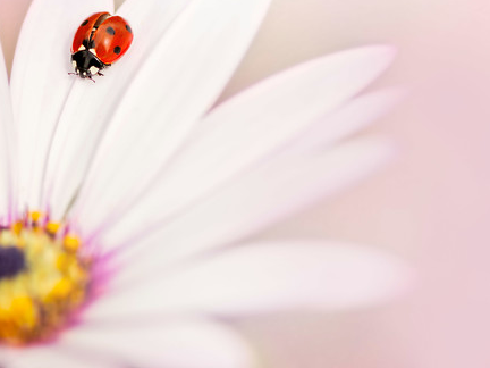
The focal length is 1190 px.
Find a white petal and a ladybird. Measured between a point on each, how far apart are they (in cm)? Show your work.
White petal: pixel (264, 282), depth ≈ 9.2 cm
Ladybird: pixel (100, 43), depth ≈ 11.4 cm
Offset across the image ≈ 2.5 cm
Depth offset = 11.4 − 9.2 = 2.2 cm
Straight-line distance = √(offset across the image² + depth offset²) = √(2.5² + 2.2²) = 3.3 cm
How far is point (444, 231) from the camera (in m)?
0.103
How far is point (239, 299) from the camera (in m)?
0.092
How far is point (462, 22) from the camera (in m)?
0.116
